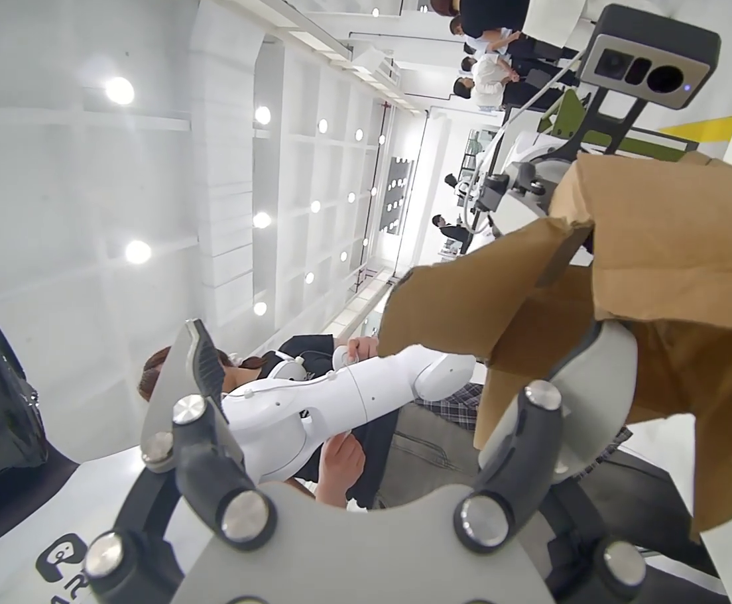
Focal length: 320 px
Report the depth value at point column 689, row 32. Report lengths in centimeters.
13.8 cm
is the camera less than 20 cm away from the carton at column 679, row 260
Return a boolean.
true
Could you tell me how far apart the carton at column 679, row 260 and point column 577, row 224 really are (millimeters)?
29 mm
